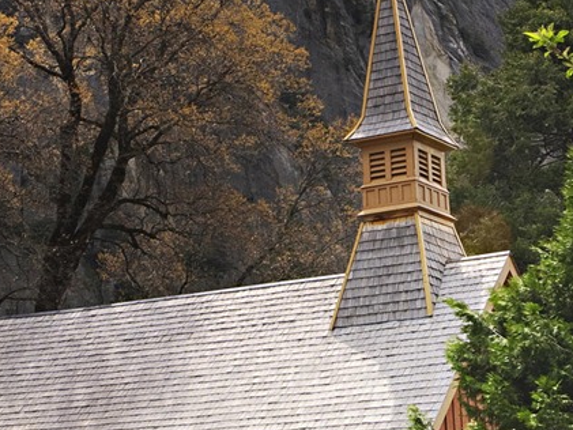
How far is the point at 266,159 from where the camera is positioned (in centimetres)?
6156

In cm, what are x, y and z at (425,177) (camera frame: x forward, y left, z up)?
(2853, -268, 72)

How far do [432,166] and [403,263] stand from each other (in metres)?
2.83

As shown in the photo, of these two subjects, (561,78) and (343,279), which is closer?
(343,279)

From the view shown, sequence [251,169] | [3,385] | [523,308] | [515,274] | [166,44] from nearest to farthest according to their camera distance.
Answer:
[523,308], [515,274], [3,385], [166,44], [251,169]

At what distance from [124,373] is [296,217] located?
1467 cm

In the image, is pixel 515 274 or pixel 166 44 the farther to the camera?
pixel 166 44

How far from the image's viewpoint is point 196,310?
96.1 ft

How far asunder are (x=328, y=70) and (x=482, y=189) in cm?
3566

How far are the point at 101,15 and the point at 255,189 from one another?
22.2 m

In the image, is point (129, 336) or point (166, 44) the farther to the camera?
point (166, 44)

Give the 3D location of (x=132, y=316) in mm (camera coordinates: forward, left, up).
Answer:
(30230, 3121, -2052)

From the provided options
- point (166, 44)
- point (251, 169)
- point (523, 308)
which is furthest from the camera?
point (251, 169)

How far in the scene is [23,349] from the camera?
30879 mm

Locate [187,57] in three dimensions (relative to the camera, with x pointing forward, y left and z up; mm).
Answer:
(40045, 2697, 4266)

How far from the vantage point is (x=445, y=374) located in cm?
2460

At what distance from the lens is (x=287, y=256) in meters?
41.7

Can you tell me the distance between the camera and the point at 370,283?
26.9 meters

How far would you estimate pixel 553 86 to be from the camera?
40318mm

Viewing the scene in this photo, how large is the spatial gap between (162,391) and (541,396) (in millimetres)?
11642

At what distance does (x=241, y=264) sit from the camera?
46.8m

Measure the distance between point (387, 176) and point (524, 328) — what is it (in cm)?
1049

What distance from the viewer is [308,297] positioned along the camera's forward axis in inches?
1102
